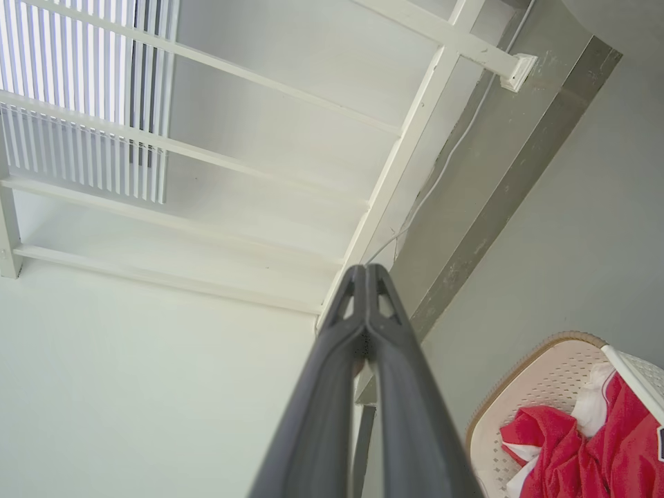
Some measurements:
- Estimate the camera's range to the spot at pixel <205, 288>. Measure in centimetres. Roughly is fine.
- approximately 98cm
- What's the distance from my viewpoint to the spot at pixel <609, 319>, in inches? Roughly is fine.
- approximately 18in
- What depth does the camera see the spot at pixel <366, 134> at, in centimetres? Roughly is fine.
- approximately 97cm
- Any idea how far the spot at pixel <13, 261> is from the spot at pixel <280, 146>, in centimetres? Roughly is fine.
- approximately 76cm
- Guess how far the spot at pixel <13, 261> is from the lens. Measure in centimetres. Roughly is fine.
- approximately 89cm
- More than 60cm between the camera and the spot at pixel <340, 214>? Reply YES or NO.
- YES
